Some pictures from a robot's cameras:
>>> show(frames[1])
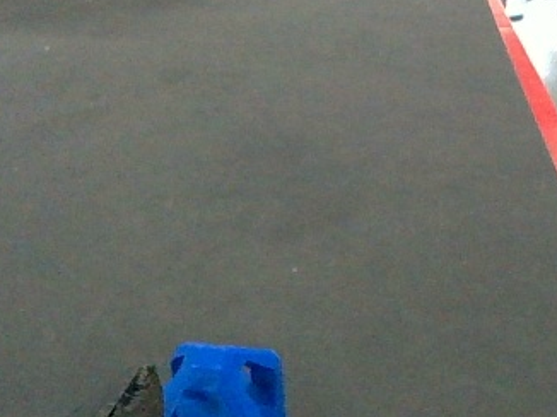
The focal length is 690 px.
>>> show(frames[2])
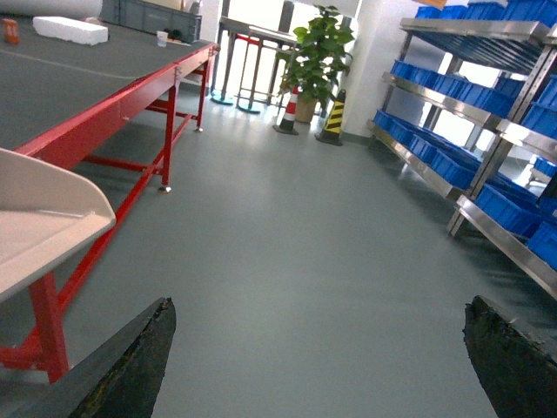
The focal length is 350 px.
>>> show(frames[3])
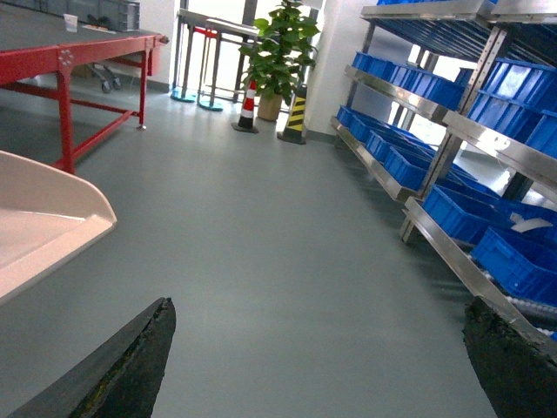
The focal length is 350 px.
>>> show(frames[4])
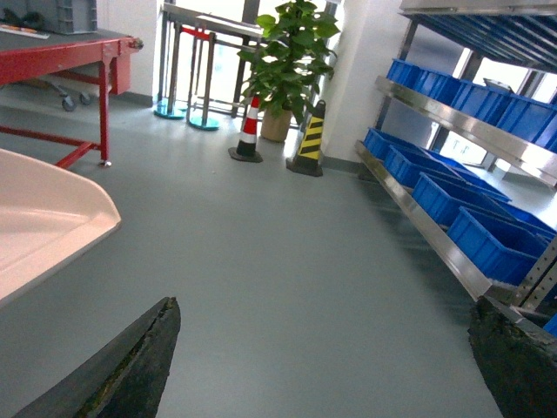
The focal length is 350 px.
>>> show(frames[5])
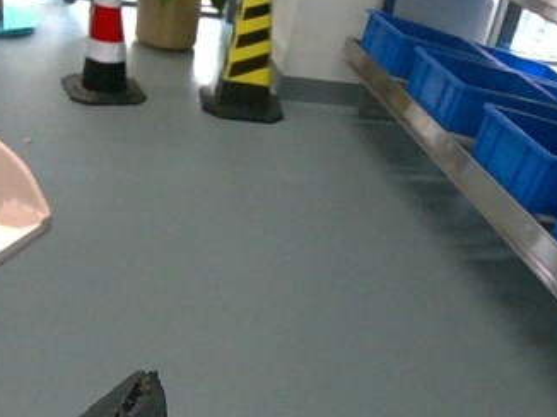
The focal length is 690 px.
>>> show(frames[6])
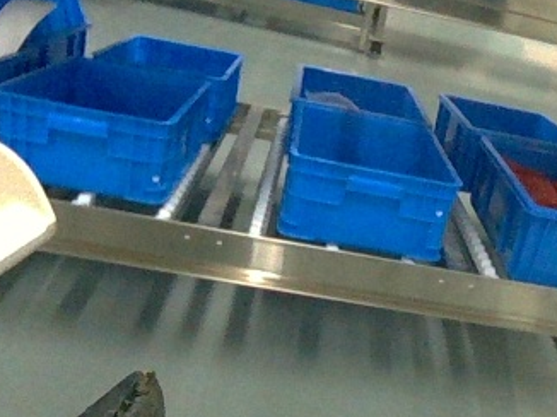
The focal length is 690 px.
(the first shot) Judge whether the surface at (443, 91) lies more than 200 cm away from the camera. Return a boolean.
false
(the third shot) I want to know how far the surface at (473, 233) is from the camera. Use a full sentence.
The distance from the camera to the surface at (473, 233) is 187.3 cm.
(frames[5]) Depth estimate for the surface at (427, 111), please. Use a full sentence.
The surface at (427, 111) has a depth from the camera of 228.7 cm.
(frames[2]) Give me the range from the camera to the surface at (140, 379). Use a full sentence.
The range from the camera to the surface at (140, 379) is 8.0 cm.
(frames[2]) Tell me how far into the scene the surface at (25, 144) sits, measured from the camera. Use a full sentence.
As far as I can tell, the surface at (25, 144) is 73.0 cm from the camera.
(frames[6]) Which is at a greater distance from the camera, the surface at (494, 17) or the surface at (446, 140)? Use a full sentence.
Of the surface at (494, 17) and the surface at (446, 140), the one farther from the camera is the surface at (446, 140).
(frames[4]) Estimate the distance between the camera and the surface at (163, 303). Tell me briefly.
The depth of the surface at (163, 303) is 9.0 cm.
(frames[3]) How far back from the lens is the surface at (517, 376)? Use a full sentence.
The range from the camera to the surface at (517, 376) is 7.8 cm.
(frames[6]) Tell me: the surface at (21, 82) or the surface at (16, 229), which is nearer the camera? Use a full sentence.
Out of the surface at (21, 82) and the surface at (16, 229), closest to the camera is the surface at (16, 229).
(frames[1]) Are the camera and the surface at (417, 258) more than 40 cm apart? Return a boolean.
true
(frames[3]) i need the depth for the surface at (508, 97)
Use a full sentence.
The surface at (508, 97) lies at roughly 162.2 cm from the camera.
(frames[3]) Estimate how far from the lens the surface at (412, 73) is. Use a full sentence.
The surface at (412, 73) has a depth from the camera of 248.6 cm.
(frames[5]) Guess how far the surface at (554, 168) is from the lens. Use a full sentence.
The picture puts the surface at (554, 168) at a depth of 167.6 cm.
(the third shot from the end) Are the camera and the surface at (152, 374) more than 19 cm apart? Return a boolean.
false
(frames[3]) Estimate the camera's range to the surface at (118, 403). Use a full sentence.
The picture puts the surface at (118, 403) at a depth of 7.2 cm.
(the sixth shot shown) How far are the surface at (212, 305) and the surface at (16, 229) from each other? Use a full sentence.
Between the surface at (212, 305) and the surface at (16, 229), the distance is 138.9 cm.
